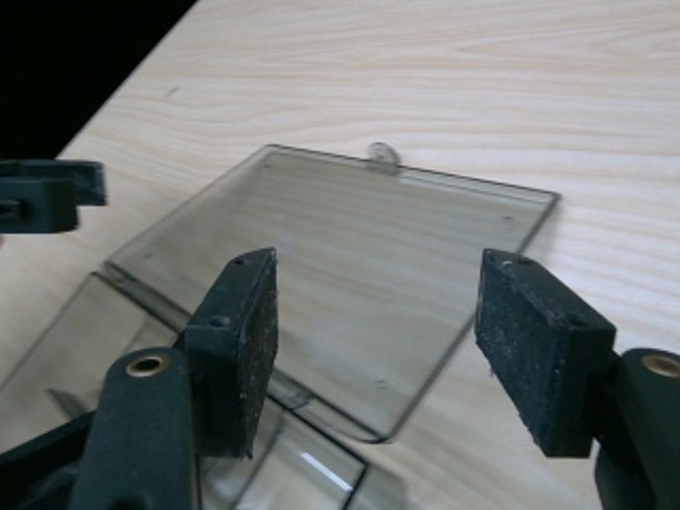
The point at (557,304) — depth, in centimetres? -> Estimated at 7.5 cm.
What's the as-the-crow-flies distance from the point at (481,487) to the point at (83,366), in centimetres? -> The distance is about 22.8 cm.
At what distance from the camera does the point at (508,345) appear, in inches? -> Its depth is about 3.5 in.
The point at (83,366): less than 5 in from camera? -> nope
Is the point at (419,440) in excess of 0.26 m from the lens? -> nope
